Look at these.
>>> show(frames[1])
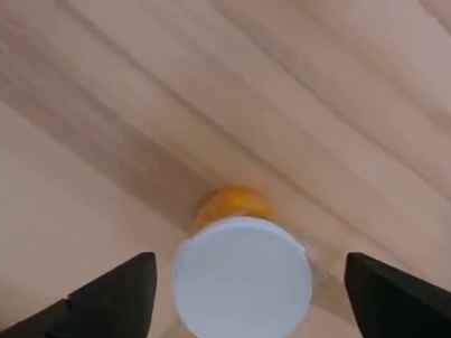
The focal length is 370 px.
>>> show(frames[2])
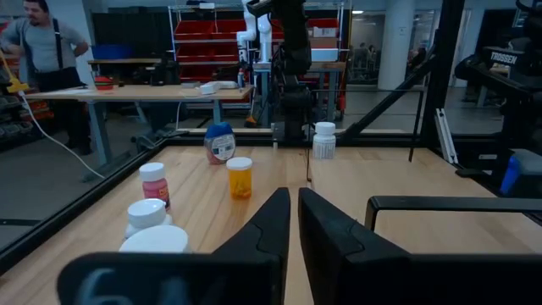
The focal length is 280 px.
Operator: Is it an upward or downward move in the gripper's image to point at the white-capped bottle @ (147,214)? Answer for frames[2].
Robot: The gripper should go down.
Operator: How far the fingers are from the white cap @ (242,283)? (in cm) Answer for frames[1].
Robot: Distance is 1.2 centimeters.
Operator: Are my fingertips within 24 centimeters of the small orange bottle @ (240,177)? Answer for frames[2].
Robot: No
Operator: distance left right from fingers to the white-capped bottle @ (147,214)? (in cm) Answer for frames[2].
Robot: For the white-capped bottle @ (147,214): 14.8 centimeters left.
